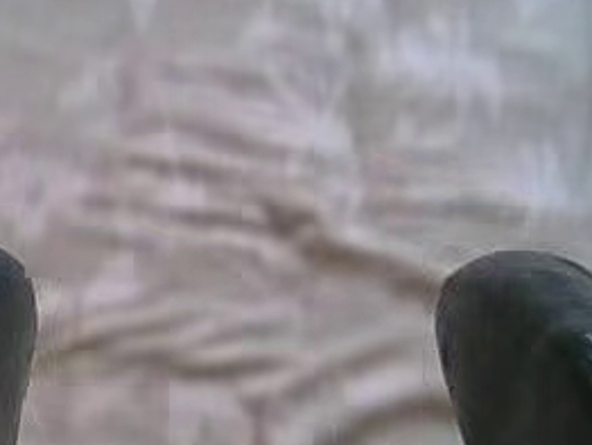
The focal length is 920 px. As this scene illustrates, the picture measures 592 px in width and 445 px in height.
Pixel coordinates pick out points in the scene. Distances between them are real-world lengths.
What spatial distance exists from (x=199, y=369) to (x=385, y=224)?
132mm

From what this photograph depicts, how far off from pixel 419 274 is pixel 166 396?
144mm

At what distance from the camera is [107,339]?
1.383ft

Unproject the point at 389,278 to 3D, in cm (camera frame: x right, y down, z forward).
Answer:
(4.5, 2.8, 46.3)

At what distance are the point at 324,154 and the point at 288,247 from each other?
0.241 feet

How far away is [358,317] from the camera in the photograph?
0.446 meters

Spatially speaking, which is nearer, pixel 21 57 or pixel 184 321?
pixel 184 321

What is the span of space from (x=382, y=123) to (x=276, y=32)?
10.2cm

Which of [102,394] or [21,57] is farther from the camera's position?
[21,57]

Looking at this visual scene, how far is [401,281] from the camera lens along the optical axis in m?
0.463

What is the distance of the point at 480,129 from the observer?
1.784 ft

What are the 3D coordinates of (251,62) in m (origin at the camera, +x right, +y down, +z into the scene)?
(-0.029, -0.100, 0.569)

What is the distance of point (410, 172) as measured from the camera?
517 millimetres

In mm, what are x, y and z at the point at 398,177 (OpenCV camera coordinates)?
(55, -25, 513)

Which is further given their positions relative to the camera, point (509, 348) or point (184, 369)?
point (184, 369)

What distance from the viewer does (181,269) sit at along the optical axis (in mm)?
454

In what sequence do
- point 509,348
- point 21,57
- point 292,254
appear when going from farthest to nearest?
point 21,57
point 292,254
point 509,348

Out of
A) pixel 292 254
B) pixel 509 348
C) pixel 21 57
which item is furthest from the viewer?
pixel 21 57

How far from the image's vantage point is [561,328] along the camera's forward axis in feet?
0.269

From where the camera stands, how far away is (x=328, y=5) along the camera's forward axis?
0.613m

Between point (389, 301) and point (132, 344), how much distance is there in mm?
128

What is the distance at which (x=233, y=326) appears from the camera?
0.434 metres

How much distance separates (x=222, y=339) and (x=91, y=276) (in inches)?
2.94
